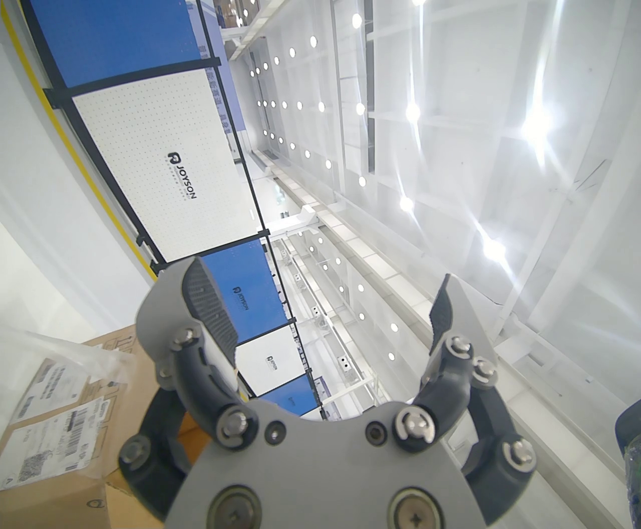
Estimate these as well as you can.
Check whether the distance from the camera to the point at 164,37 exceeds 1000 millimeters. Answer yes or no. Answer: Yes
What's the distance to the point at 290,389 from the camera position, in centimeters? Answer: 438.2 centimeters
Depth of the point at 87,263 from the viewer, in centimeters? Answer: 142.0 centimeters
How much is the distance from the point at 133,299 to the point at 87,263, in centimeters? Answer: 46.3 centimeters
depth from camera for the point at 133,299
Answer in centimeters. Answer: 178.8 centimeters
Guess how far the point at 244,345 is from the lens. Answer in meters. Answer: 3.371 meters
